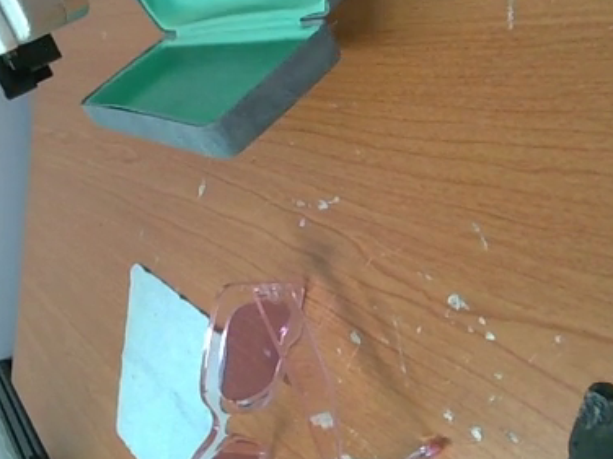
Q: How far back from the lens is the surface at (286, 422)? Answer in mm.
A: 311 mm
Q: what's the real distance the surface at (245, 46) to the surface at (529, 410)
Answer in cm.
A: 17.9 cm
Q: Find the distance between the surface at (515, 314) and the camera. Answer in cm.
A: 21.1 cm
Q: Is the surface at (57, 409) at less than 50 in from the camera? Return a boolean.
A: true
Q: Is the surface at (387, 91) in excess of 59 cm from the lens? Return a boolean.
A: false
